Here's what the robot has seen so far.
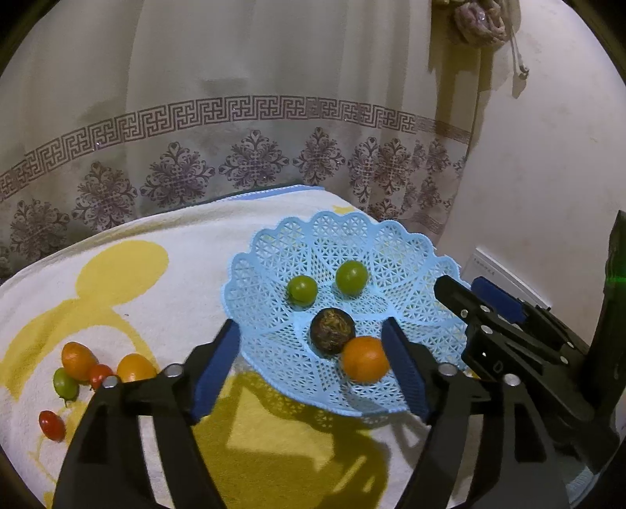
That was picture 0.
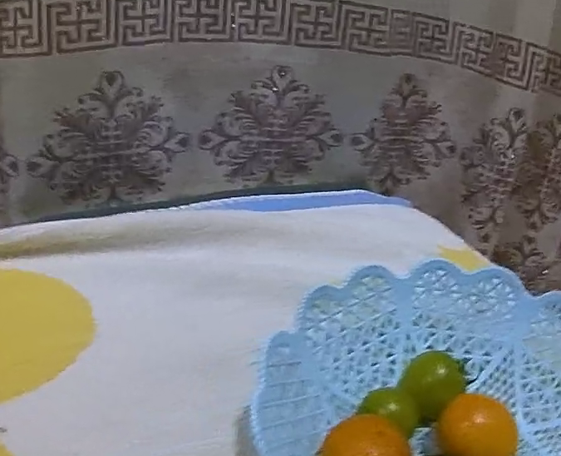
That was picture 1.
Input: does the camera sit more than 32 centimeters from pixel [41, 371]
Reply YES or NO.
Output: NO
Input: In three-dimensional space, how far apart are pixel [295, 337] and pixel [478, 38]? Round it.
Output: about 42 centimeters
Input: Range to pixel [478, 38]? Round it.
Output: about 49 centimeters
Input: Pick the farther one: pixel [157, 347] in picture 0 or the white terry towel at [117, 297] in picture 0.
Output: the white terry towel at [117, 297] in picture 0
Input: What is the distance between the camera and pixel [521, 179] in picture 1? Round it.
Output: about 57 centimeters
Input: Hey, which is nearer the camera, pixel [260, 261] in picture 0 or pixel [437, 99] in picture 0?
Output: pixel [260, 261] in picture 0
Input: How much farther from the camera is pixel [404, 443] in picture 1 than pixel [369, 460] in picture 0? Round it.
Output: 7 centimeters
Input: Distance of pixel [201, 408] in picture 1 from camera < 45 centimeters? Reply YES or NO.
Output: YES
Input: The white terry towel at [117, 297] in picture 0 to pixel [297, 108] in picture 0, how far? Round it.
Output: about 44 centimeters
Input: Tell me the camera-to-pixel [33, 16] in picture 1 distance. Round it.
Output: about 34 centimeters
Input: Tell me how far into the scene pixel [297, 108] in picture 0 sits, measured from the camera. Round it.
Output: about 41 centimeters
